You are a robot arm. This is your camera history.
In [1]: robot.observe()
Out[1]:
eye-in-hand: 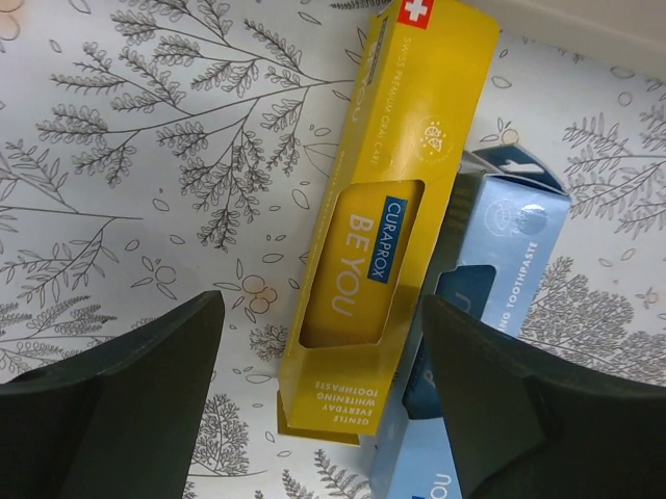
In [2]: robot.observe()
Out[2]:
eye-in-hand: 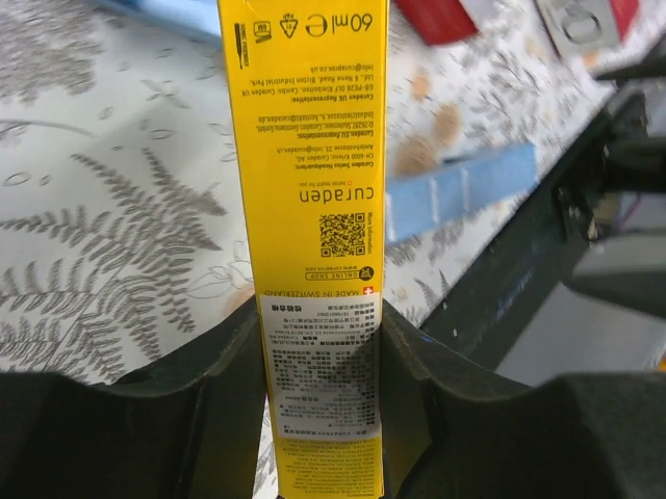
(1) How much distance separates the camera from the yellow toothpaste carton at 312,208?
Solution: 10.0 cm
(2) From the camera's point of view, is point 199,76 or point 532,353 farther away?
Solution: point 532,353
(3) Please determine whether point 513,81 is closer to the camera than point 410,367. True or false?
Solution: false
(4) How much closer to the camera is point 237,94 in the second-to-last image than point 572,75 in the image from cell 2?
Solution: 22.1 cm
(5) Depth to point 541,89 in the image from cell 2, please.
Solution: 35.4 cm
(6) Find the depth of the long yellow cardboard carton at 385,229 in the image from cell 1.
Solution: 14.8 cm
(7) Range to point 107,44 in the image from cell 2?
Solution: 16.7 cm
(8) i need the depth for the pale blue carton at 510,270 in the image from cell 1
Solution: 14.4 cm
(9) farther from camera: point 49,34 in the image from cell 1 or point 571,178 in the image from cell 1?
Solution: point 571,178 in the image from cell 1
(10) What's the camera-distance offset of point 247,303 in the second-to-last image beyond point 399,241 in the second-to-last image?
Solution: 3.1 cm
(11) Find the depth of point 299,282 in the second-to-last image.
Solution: 17.9 cm
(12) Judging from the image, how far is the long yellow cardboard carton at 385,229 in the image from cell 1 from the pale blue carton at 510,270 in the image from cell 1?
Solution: 4.6 cm
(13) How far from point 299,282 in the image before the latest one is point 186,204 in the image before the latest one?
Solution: 5.7 cm
